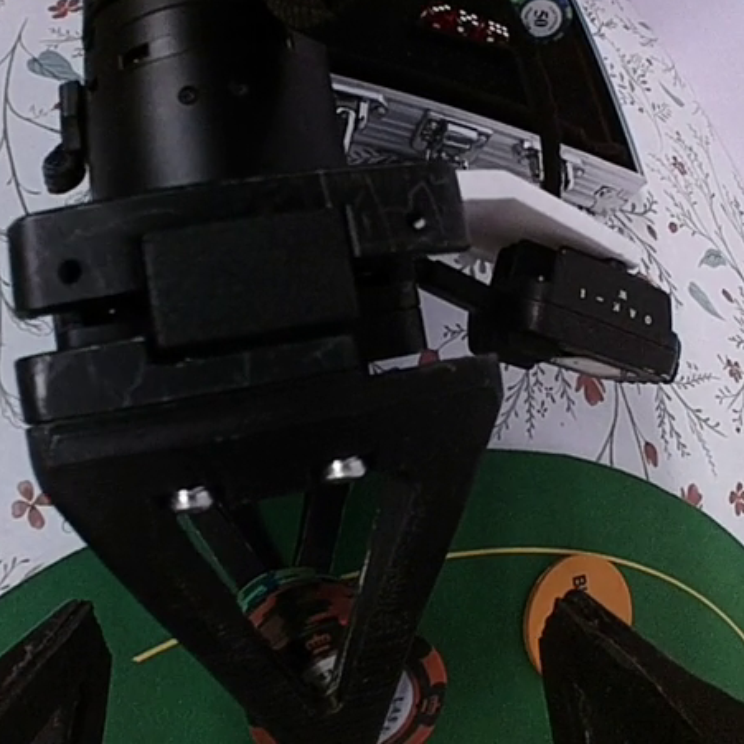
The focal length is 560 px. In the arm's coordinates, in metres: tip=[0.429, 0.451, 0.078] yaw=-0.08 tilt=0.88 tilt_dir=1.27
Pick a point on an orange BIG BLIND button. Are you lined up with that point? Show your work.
Orange BIG BLIND button: at (591, 574)
Spot straight below the gripper: (324, 632)
Error right in the image ≈ 0.115 m
Error up in the image ≈ 0.003 m
Image right, in the arm's axes = (cos(yaw), sin(yaw)) = (cos(-0.08), sin(-0.08)) = (0.997, -0.080)
Image up, in the arm's axes = (-sin(yaw), cos(yaw)) = (0.080, 0.997)
Move = error right · image right + error up · image up = 0.115 · (0.997, -0.080) + 0.003 · (0.080, 0.997) = (0.115, -0.006) m
New position = tip + move = (0.429, 0.451) + (0.115, -0.006) = (0.544, 0.445) m
Length of the move = √(0.115² + (-0.006)²) = 0.115 m
Lined up (within 0.02 m)? 0.115 ≥ 0.02, so no
